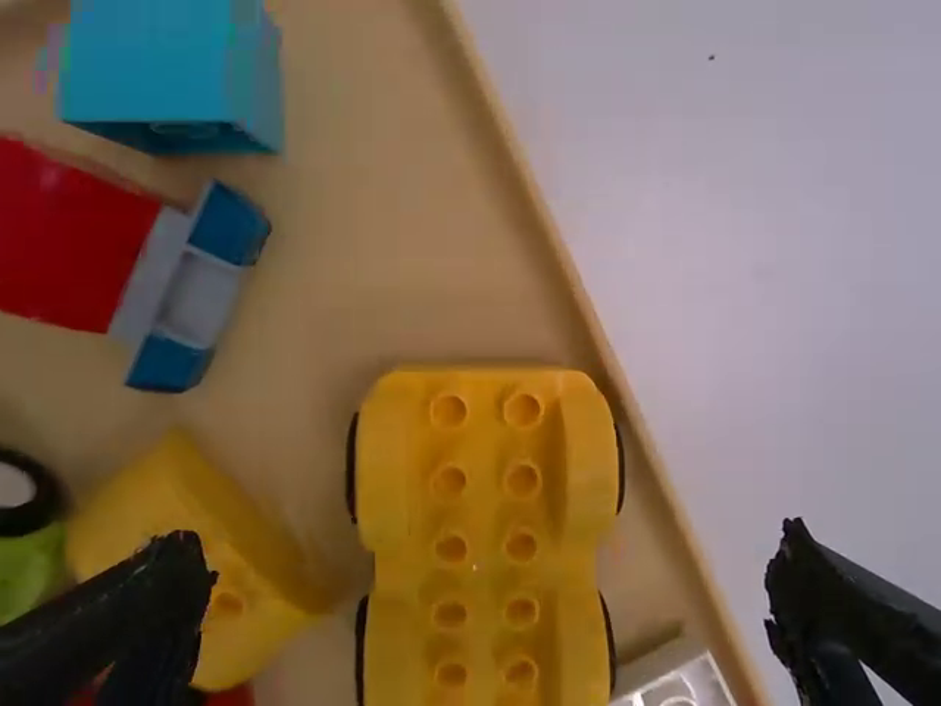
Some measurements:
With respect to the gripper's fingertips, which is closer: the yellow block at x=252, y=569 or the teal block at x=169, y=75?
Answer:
The yellow block.
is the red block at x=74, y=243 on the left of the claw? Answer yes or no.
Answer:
Yes.
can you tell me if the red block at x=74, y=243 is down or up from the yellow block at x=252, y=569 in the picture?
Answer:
Up.
